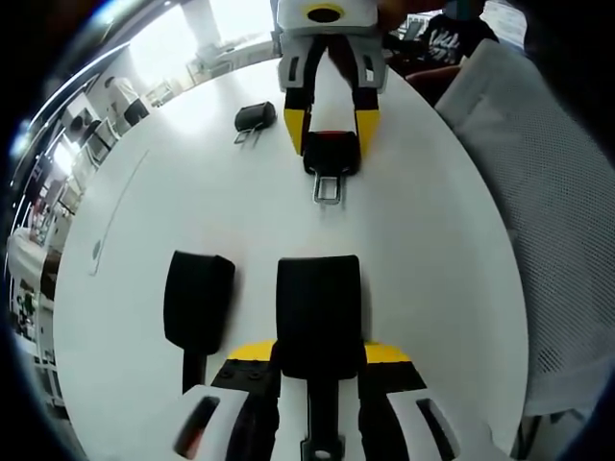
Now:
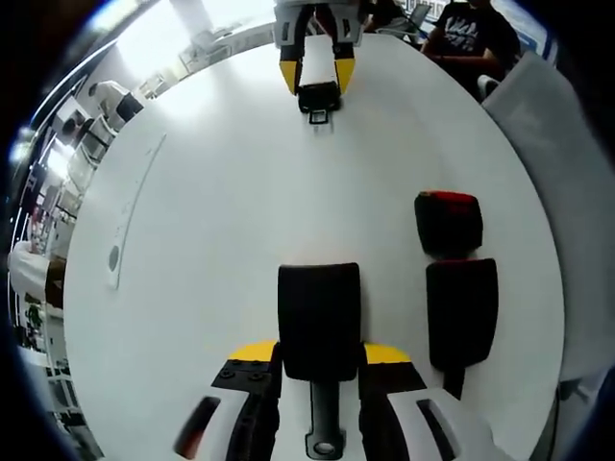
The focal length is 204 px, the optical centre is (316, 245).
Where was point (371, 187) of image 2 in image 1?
[264, 193]
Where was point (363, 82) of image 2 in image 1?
hidden
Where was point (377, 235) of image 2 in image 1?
[255, 235]
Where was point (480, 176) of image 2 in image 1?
[398, 174]
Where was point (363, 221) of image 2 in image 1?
[248, 222]
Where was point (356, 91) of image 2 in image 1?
hidden
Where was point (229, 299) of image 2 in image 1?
[153, 280]
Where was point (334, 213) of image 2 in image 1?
[229, 216]
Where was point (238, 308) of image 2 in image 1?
[157, 288]
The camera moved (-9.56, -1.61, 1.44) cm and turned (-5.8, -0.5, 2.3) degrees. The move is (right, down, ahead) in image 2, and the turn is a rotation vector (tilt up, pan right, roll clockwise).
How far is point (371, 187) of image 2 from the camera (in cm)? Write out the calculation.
Same point in image 1: (264, 193)
Lens distortion: small
Without the rotation = (264, 193) rotated by (5.8, 0.5, -2.3) degrees = (262, 173)
Shift in x = 262 − 371 = -109 px
Pixels from centre = 262 − 316 = -54 px
Depth = (focal length × move right − pixels from centre × move ahead) ÷ shift = (204 × (-9.56) − (-54) × 1.44) ÷ (-109) = (-1950.24 − (-77.76)) ÷ (-109) = -1872.48 ÷ (-109) = 17.2 cm
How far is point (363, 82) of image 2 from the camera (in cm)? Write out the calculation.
Same point in image 1: hidden, so can't triangulate
Estimated depth ≈ 22.2 cm
